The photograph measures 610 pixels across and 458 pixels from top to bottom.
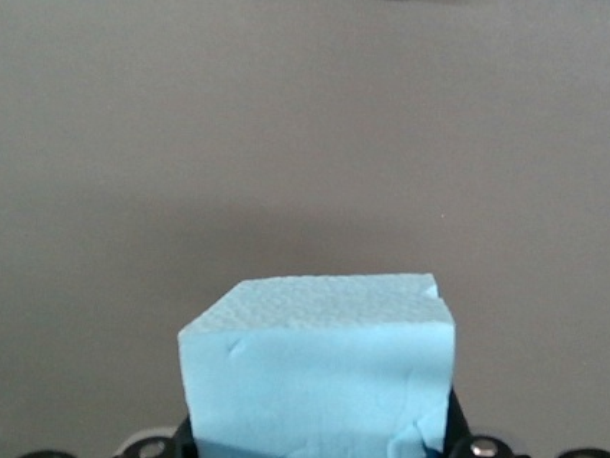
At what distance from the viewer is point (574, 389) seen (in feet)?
1.75

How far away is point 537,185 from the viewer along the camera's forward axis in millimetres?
494

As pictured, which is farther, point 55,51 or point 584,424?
point 55,51

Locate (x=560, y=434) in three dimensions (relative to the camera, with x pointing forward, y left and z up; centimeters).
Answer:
(54.9, -25.9, -20.9)

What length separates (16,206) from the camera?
63.7cm

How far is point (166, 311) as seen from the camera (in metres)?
0.62

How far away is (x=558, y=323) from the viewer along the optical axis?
1.709ft

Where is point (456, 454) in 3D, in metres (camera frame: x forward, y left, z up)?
(0.114, -0.031, -0.046)

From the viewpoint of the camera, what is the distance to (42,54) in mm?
583

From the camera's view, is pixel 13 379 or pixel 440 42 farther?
pixel 13 379

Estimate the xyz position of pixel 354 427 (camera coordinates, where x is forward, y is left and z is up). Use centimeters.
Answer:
(13.2, -1.2, -4.6)

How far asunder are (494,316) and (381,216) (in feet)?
0.48

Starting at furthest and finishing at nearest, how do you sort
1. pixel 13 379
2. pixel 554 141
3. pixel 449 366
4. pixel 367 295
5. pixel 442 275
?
pixel 13 379 > pixel 442 275 > pixel 554 141 > pixel 367 295 > pixel 449 366

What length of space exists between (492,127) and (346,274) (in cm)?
20.2

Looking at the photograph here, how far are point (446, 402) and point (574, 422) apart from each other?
0.50 m

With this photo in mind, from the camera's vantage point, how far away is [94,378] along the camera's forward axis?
2.198ft

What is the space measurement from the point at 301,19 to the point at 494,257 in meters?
0.29

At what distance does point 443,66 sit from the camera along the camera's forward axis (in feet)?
1.60

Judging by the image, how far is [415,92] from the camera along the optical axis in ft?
1.64

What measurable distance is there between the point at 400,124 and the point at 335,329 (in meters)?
0.41

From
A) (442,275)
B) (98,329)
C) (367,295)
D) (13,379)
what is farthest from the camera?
(13,379)

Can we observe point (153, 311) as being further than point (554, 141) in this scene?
Yes

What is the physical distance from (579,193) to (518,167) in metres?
0.06
